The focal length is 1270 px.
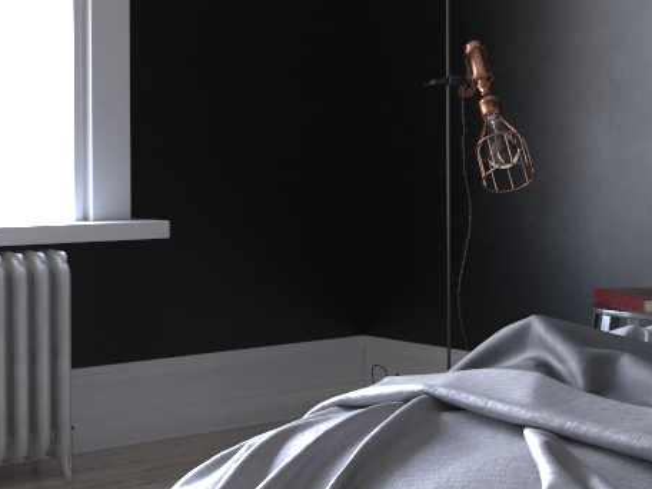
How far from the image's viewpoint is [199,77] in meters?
5.27

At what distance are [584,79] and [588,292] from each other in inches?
32.4

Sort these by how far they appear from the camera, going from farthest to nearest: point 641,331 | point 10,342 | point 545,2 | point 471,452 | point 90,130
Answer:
point 545,2
point 90,130
point 10,342
point 641,331
point 471,452

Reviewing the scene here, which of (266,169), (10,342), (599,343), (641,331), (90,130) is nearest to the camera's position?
(599,343)

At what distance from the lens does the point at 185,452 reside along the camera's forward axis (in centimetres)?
497

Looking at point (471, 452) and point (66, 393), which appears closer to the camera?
point (471, 452)

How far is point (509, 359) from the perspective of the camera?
2726 mm

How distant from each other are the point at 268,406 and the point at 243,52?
1.54m

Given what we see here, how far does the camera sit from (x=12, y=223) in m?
4.58

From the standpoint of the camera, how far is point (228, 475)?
2323 millimetres

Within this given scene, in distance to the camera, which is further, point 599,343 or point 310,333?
point 310,333

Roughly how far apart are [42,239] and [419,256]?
1.89 meters

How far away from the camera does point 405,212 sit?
18.9ft

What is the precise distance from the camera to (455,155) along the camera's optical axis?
552 cm

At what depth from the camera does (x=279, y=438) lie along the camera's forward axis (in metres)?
2.41

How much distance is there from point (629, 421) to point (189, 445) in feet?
10.1

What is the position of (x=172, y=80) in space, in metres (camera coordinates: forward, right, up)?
(5.18, -0.63, 0.68)

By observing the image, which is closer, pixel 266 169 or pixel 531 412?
pixel 531 412

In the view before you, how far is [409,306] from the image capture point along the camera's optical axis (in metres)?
5.77

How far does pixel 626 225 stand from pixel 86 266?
6.78 feet

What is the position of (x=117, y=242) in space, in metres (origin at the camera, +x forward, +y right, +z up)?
(5.04, -0.83, 0.01)

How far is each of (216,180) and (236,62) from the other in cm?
52

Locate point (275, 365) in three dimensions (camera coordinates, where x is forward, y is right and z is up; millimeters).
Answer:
(5600, -225, -529)
